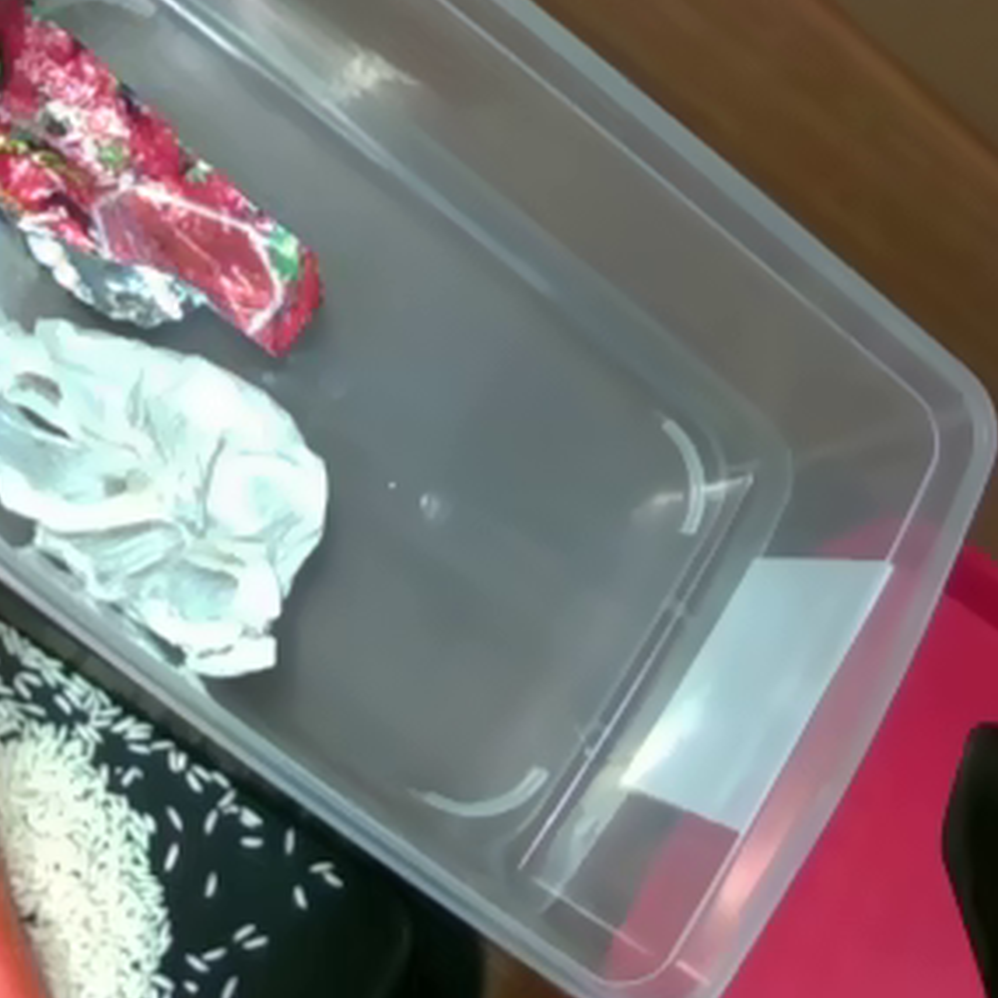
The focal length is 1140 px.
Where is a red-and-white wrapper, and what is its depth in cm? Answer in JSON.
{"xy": [106, 190], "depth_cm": 34.4}
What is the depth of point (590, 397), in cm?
38.2
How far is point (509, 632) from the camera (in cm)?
35.8
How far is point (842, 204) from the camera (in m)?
0.431
